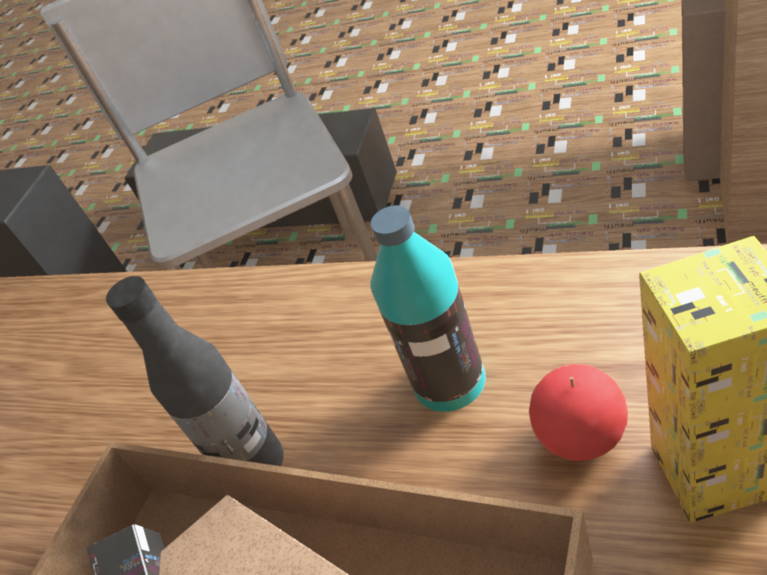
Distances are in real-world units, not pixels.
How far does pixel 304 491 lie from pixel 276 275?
32.3 cm

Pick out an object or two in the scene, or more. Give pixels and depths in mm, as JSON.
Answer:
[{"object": "box", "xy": [709, 375], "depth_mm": 440}]

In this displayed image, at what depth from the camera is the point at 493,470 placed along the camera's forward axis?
0.632 meters

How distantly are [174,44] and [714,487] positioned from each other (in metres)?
1.483

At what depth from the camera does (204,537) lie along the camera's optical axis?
571 millimetres

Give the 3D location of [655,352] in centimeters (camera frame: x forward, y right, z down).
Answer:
(49.5, 17.4, 4.2)

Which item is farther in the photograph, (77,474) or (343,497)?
(77,474)

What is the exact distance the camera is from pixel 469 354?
651 millimetres

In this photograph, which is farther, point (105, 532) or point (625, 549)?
point (105, 532)

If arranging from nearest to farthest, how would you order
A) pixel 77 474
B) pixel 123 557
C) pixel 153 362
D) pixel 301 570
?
pixel 301 570 < pixel 123 557 < pixel 153 362 < pixel 77 474

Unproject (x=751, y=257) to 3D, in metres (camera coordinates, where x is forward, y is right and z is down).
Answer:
(0.455, 0.216, -0.018)

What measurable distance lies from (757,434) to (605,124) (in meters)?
1.809

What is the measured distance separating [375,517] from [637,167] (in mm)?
1632

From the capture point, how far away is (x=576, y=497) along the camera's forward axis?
0.596 metres

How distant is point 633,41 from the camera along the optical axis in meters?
2.415

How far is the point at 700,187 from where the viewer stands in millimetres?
1901

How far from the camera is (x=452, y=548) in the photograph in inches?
23.34

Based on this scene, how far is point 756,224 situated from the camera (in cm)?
165.4
